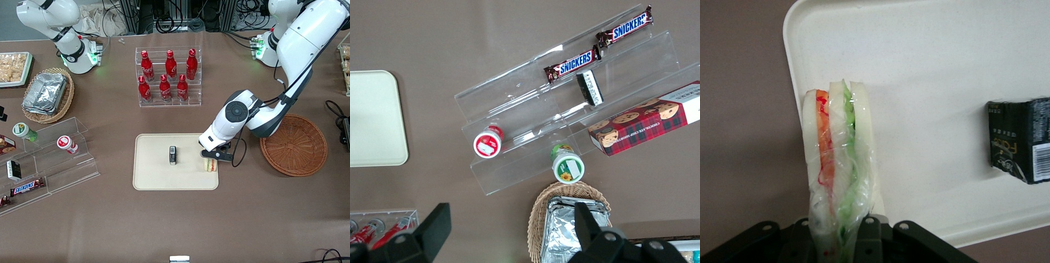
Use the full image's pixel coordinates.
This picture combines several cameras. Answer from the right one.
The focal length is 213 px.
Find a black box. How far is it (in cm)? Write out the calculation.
Position in the image: (1022, 140)
Edges: (1018, 102), (1018, 178)
Apparent span = 178 - 102 = 76 px
True span ≈ 6.8 cm
Distance = focal length · true span / apparent span = 213 · 6.8 / 76 = 19.1 cm
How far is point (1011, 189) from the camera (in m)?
0.242
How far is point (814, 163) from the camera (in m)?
0.137
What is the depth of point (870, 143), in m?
0.147
